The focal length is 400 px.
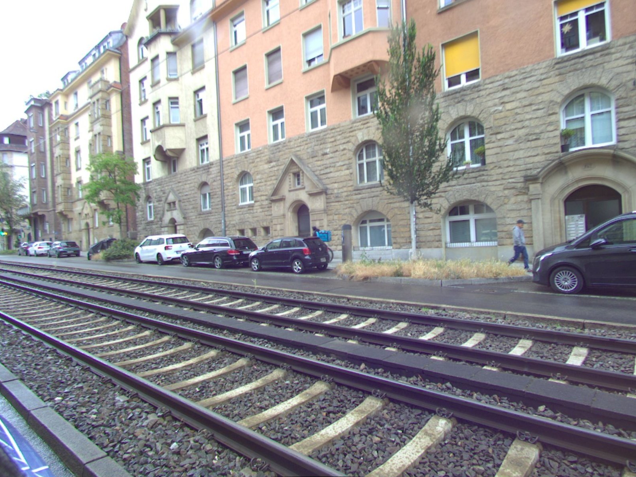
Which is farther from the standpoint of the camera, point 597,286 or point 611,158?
point 611,158

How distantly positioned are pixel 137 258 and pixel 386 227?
50.5 feet

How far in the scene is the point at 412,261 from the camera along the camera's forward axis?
14612 mm

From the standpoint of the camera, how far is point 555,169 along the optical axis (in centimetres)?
1349

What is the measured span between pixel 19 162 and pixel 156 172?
54735mm

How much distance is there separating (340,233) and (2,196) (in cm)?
4787

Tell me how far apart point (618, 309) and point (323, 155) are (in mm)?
14508

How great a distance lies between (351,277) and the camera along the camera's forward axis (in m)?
13.4

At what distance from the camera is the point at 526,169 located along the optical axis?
14.1 metres

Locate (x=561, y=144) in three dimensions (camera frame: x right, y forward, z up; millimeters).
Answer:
(8378, 13521, 3139)

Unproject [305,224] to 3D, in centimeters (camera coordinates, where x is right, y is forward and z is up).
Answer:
(-67, 2224, 76)

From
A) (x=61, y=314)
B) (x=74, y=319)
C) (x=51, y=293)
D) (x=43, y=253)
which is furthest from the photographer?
(x=43, y=253)

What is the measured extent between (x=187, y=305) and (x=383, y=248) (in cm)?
1159

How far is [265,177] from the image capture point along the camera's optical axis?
2343 cm

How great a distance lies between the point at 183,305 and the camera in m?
8.99

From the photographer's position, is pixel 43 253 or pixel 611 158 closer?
pixel 611 158

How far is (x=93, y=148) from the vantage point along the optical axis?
127ft

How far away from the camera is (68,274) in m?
18.8

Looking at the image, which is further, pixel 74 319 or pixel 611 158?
pixel 611 158

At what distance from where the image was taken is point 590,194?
1335 cm

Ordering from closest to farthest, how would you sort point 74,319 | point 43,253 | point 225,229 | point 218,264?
point 74,319 < point 218,264 < point 225,229 < point 43,253

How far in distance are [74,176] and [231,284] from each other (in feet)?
134

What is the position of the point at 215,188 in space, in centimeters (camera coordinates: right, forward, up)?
(-697, 2694, 329)
